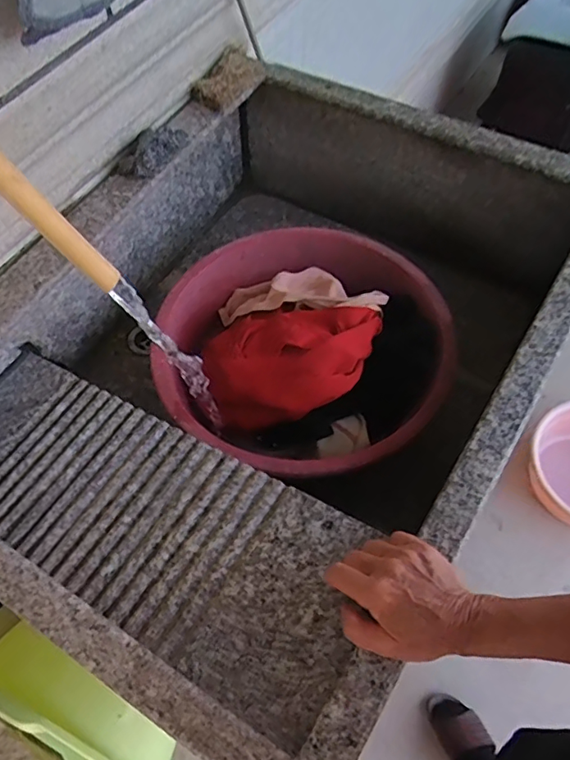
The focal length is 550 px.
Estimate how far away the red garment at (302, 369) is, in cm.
66.3
